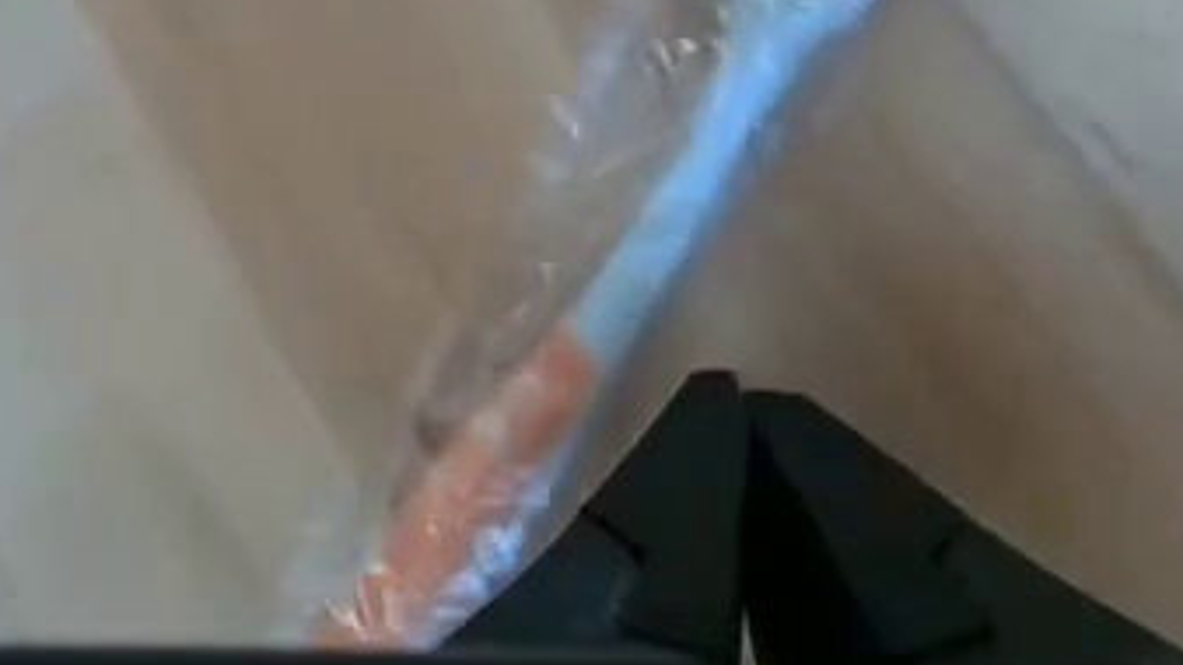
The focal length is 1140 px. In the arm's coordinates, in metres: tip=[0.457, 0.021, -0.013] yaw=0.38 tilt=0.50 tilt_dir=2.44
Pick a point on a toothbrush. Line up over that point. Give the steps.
Toothbrush: pixel (652, 204)
Going straight down, the gripper lands at: (743, 416)
Offset right in the picture: about -0.008 m
Offset up in the picture: about 0.020 m
Picture right, in the arm's axes = (cos(yaw), sin(yaw)) = (cos(0.38), sin(0.38)) = (0.929, 0.371)
Picture up, in the arm's axes = (-sin(yaw), cos(yaw)) = (-0.371, 0.929)
Move = offset right * picture right + offset up * picture up = -0.008 * (0.929, 0.371) + 0.020 * (-0.371, 0.929) = (-0.015, 0.016) m
Target = tip + move = (0.457, 0.021) + (-0.015, 0.016) = (0.442, 0.037) m
Length of the move = sqrt((-0.015)^2 + 0.016^2) = 0.022 m
Lined up already (within 0.02 m)? 0.022 >= 0.02, so no
